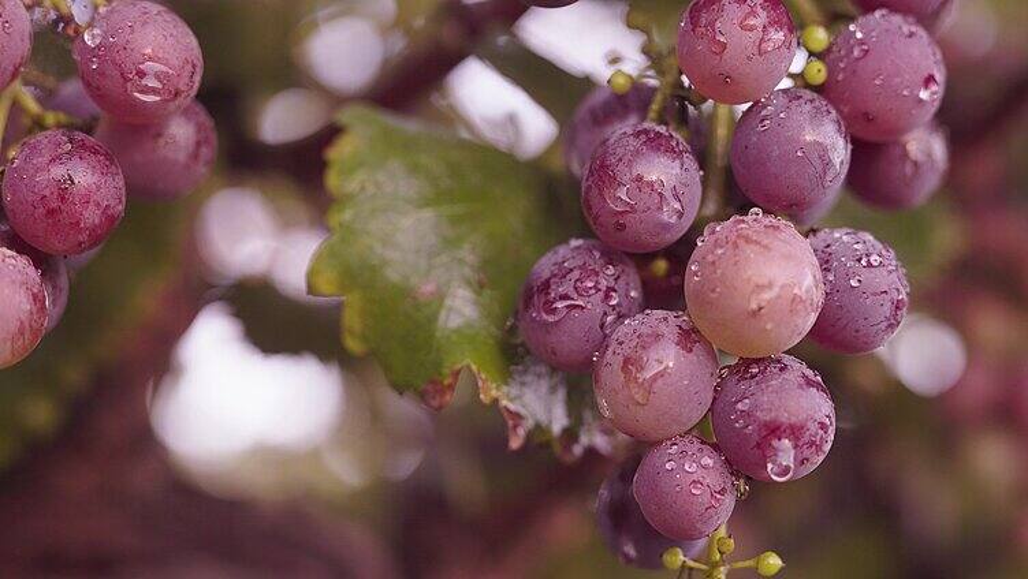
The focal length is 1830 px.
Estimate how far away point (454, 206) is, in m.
0.289
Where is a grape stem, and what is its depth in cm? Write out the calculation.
Location: (717, 163)
Opposite edges: (708, 221), (723, 104)
Size in pixels = √((723 - 708)² + (221 - 104)²) = 118 px
Real size ≈ 1.6 cm
Distance = focal length × real size / size in pixels = 1830 × 1.6 / 118 = 24.8 cm
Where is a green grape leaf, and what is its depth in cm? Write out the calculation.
Location: (431, 250)
Opposite edges: (401, 119), (447, 400)
Size in pixels = √((447 - 401)² + (400 - 119)²) = 285 px
Real size ≈ 4.4 cm
Distance = focal length × real size / size in pixels = 1830 × 4.4 / 285 = 28.3 cm
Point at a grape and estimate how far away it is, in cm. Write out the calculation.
Location: (753, 286)
Opposite edges: (738, 216), (768, 354)
Size in pixels = √((768 - 738)² + (354 - 216)²) = 141 px
Real size ≈ 1.7 cm
Distance = focal length × real size / size in pixels = 1830 × 1.7 / 141 = 22.1 cm
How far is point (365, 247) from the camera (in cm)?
28.3
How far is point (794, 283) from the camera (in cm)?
21.9
